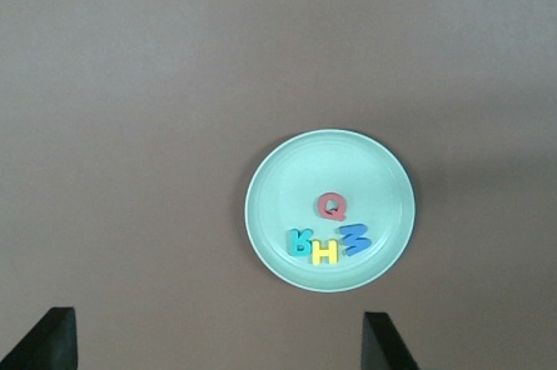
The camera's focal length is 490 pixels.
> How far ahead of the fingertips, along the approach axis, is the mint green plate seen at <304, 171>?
42.6 centimetres
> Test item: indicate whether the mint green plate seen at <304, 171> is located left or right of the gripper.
Right
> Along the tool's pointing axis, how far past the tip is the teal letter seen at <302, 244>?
42.8 centimetres
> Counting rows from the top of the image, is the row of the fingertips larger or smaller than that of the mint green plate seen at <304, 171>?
Larger
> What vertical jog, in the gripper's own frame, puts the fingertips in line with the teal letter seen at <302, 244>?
Down: 8.8 centimetres
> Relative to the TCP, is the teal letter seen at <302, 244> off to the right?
Yes
